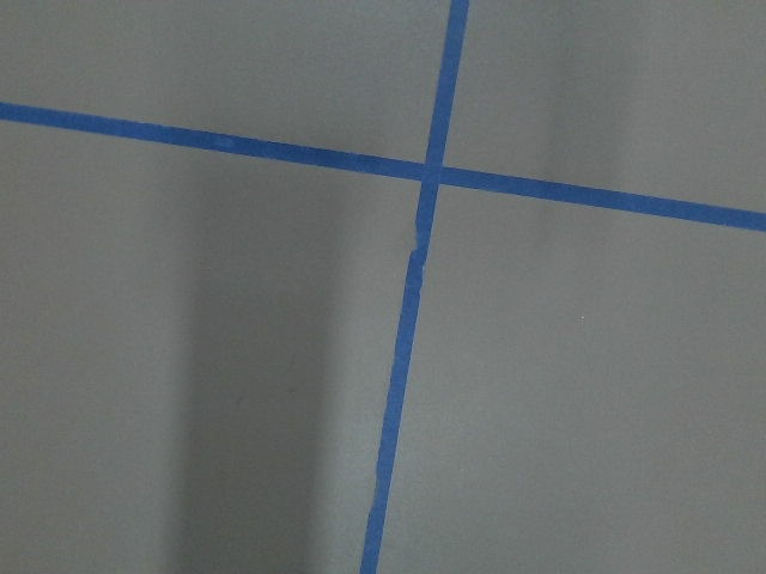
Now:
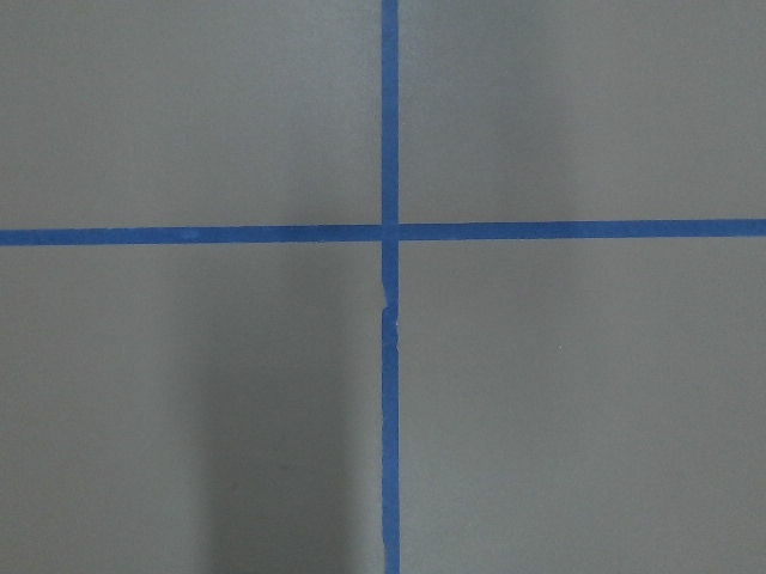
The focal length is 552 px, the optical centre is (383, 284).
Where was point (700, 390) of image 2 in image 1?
[710, 379]
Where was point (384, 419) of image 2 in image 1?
[396, 359]
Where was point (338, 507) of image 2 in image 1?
[337, 435]
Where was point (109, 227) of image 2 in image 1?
[141, 122]
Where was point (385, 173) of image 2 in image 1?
[437, 110]
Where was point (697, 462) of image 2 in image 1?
[690, 445]
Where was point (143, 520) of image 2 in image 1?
[146, 419]
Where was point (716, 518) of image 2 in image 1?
[696, 499]
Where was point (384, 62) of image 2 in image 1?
out of view
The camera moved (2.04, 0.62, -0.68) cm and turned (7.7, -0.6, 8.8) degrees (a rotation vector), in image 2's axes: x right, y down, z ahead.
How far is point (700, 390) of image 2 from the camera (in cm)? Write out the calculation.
Match in image 1: (710, 379)
Lens distortion: small
With the camera's turn undone = (710, 379) rotated by (-7.7, 0.6, -8.8) degrees = (744, 404)
Parallax in x = 744 − 700 = 44 px
Pixels from centre = 744 − 383 = 361 px
Depth = (focal length × move right − pixels from centre × move ahead) / parallax = (552 × 2.04 − 361 × (-0.68)) / 44 = (1126.08 − (-245.48)) / 44 = 1371.56 / 44 = 31.2 cm
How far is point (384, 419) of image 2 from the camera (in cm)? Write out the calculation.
Match in image 1: (396, 359)
Lens distortion: small
With the camera's turn undone = (396, 359) rotated by (-7.7, 0.6, -8.8) degrees = (420, 433)
Parallax in x = 420 − 384 = 36 px
Pixels from centre = 420 − 383 = 37 px
Depth = (focal length × move right − pixels from centre × move ahead) / parallax = (552 × 2.04 − 37 × (-0.68)) / 36 = (1126.08 − (-25.16)) / 36 = 1151.24 / 36 = 32.0 cm
